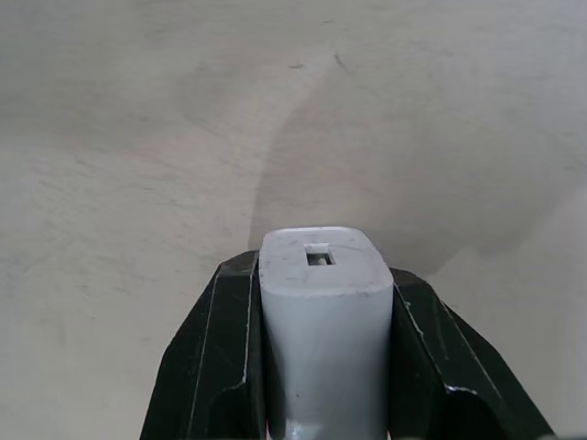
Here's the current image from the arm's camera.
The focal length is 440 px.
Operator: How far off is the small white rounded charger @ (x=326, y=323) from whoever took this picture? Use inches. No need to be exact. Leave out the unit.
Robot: 3
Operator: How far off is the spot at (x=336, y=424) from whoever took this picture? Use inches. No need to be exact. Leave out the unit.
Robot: 3
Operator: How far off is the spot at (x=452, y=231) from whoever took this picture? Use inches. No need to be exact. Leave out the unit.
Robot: 4
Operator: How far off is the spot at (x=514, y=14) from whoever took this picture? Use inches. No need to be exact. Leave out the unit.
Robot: 3
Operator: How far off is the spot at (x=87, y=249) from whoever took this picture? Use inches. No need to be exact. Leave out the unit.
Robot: 4
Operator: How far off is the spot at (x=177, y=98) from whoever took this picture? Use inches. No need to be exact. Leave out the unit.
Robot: 3
